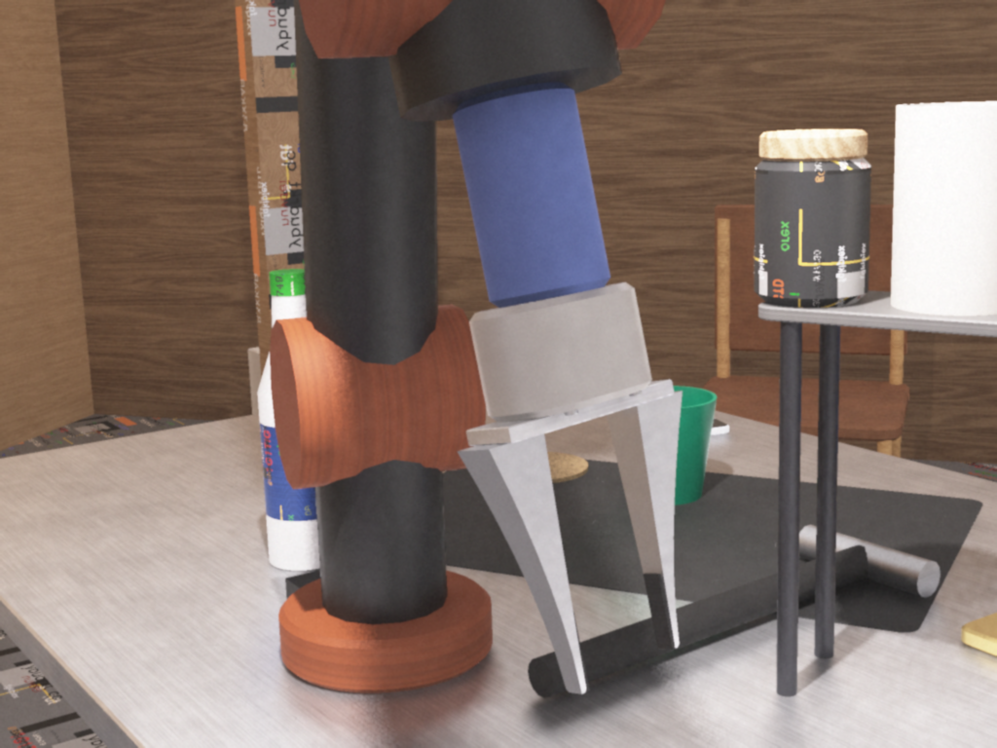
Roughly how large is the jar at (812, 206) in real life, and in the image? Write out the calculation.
Physical span ≈ 9.9 cm
Edge pixels: (811, 307), (813, 130)
Apparent span = √((813 − 811)² + (307 − 130)²) = 177 px
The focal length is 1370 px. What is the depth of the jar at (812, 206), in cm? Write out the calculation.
Depth = focal length × physical span / apparent span = 1370 × 9.9 / 177 = 76.6 cm
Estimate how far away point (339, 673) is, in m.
0.855
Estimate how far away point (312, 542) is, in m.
1.072
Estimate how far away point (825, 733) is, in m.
0.786
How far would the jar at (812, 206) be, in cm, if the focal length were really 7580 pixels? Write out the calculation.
Depth = focal length × physical span / apparent span = 7580 × 9.9 / 177 = 424.0 cm
